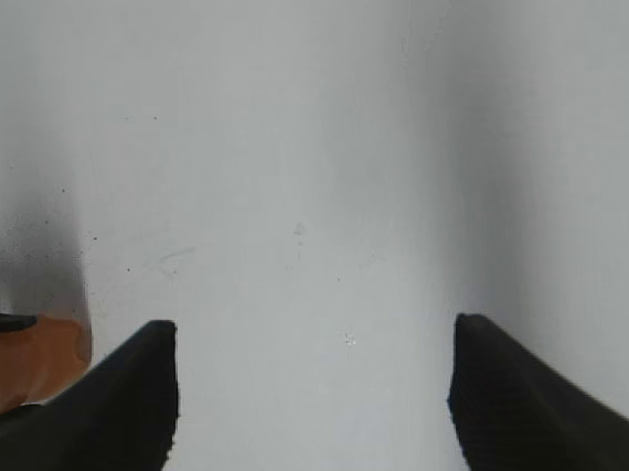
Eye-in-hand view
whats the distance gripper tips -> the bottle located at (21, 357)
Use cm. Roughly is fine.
31

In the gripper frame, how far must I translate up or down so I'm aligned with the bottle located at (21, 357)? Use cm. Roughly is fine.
down: 14

